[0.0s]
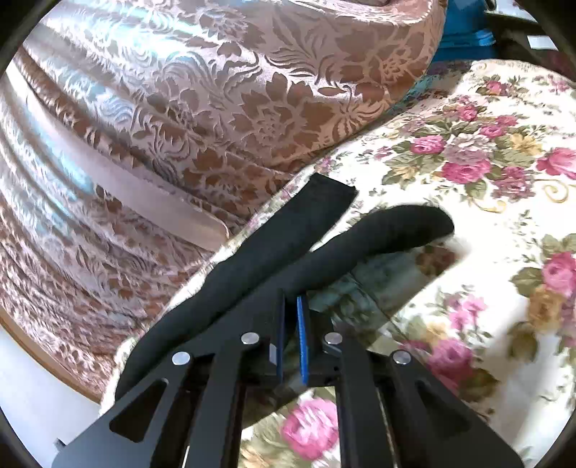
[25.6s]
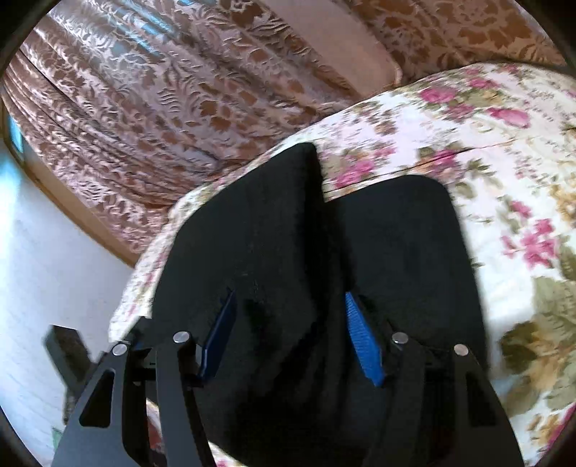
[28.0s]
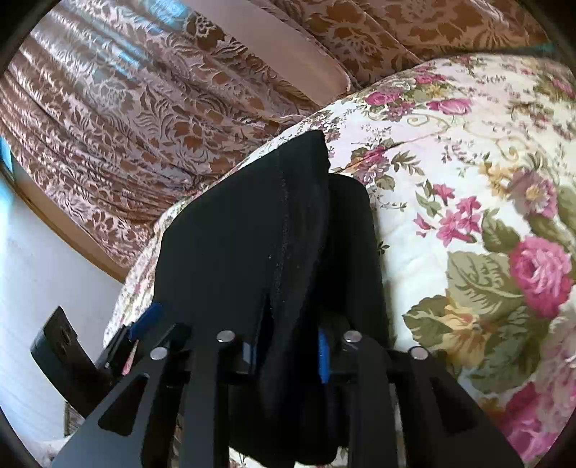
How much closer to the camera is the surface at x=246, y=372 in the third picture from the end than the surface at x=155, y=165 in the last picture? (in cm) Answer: 49.1 centimetres
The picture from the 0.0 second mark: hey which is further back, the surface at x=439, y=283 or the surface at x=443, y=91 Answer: the surface at x=443, y=91
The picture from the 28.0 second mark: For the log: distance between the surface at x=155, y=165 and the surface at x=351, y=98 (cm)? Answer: 56.2 centimetres
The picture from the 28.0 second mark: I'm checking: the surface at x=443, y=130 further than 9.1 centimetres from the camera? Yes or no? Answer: yes
